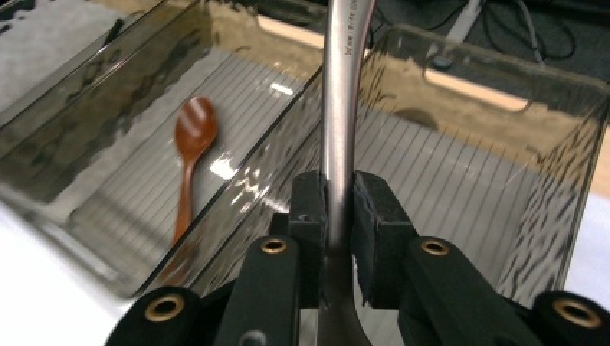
> how far apart the spot at (118,153) and the brown wooden spoon at (192,152)
I need it in centimetres. Reply in plain English.
Straight-line distance, the spot at (118,153) to the brown wooden spoon at (192,152): 8.3 cm.
> Compared with the spot at (282,264), is the spot at (412,15) farther from the camera?
yes
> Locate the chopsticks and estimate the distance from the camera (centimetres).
I can't find the chopsticks in this picture.
> Estimate the camera's range to the long metal utensil at (338,108). I need it in centimetres. Use a full sentence.
The distance between the lens and the long metal utensil at (338,108) is 8.9 cm.
